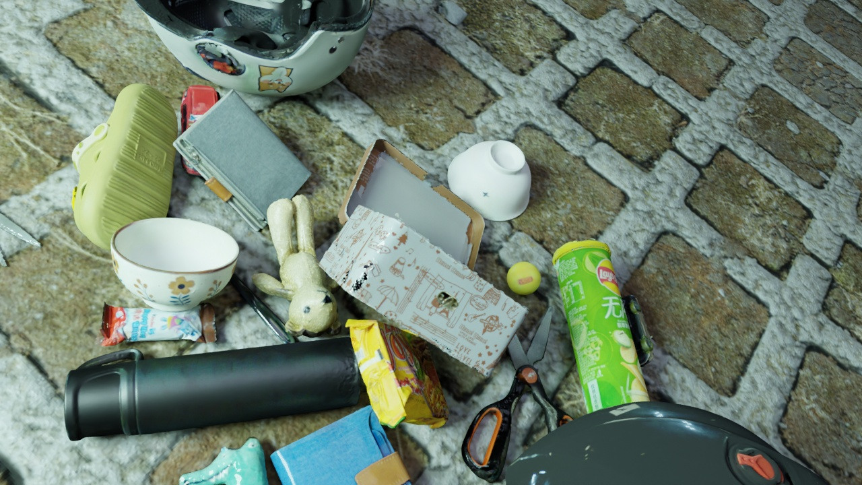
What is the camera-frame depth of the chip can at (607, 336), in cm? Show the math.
Opposite edges: (579, 240), (618, 405)
Actual span across the line of sight ≈ 19.5 cm
Span in pixels = √((618 − 579)² + (405 − 240)²) = 170 px
Focal length ≈ 620 px
Distance = focal length × actual span / span in pixels = 620 × 19.5 / 170 = 71.1 cm
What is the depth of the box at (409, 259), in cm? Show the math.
Opposite edges: (344, 199), (524, 318)
Actual span across the line of sight ≈ 22.8 cm
Span in pixels = √((524 − 344)² + (318 − 199)²) = 216 px
Distance = focal length × actual span / span in pixels = 620 × 22.8 / 216 = 65.4 cm
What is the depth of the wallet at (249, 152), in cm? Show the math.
Opposite edges: (207, 110), (290, 198)
Actual span across the line of sight ≈ 13.5 cm
Span in pixels = √((290 − 207)² + (198 − 110)²) = 121 px
Distance = focal length × actual span / span in pixels = 620 × 13.5 / 121 = 69.2 cm
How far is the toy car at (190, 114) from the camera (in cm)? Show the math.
Opposite edges: (209, 85), (187, 173)
Actual span across the line of sight ≈ 10.5 cm
Span in pixels = √((209 − 187)² + (173 − 85)²) = 91 px
Distance = focal length × actual span / span in pixels = 620 × 10.5 / 91 = 71.5 cm
